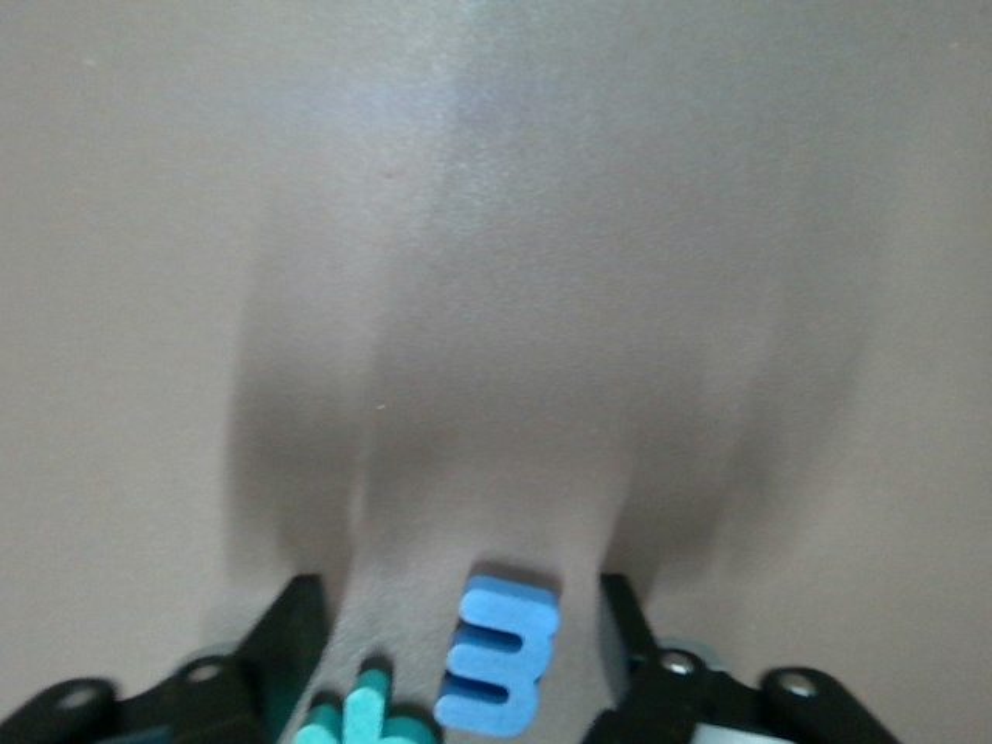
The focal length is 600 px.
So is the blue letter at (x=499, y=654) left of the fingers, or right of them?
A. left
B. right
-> B.
